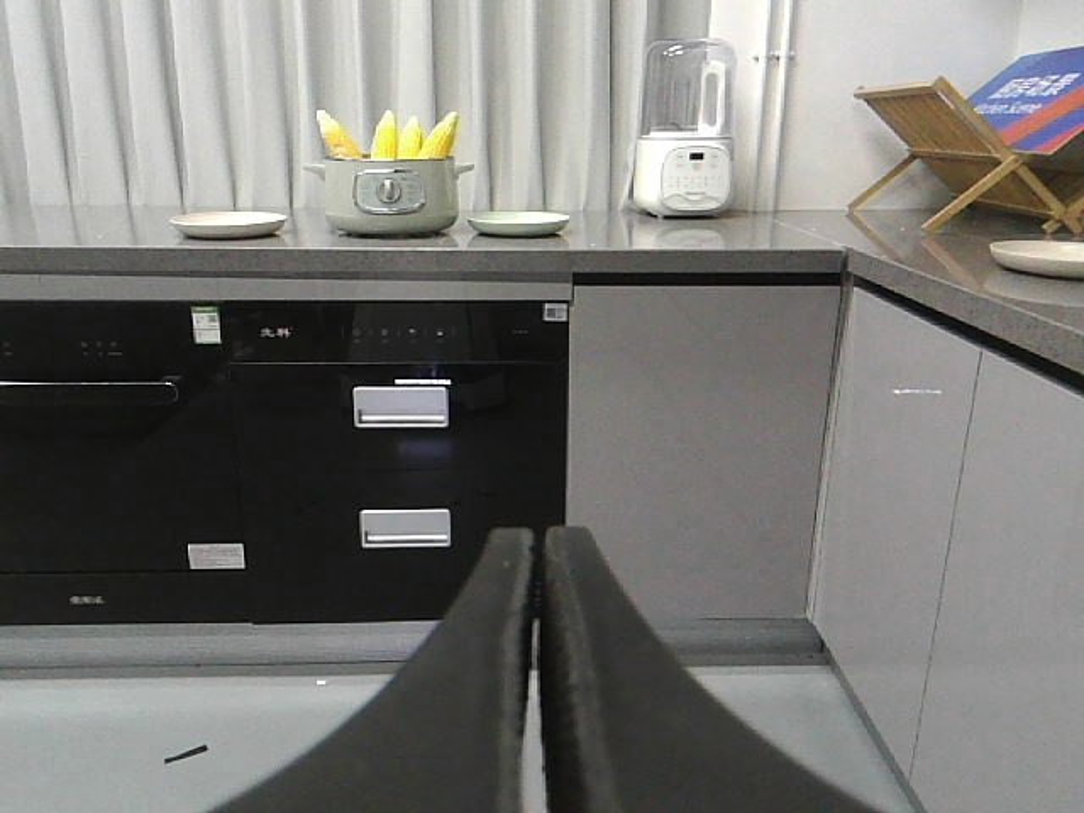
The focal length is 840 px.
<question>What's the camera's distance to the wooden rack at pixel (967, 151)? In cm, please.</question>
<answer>Roughly 158.7 cm from the viewpoint.</answer>
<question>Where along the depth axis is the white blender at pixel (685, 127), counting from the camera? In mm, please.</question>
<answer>Roughly 1811 mm.</answer>
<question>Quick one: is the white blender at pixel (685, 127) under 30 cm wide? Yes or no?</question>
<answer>Yes</answer>
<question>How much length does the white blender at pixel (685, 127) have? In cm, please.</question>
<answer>It measures roughly 35.7 cm.</answer>
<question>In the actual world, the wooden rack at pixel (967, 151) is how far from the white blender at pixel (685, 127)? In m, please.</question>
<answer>About 0.550 m, straight-line.</answer>
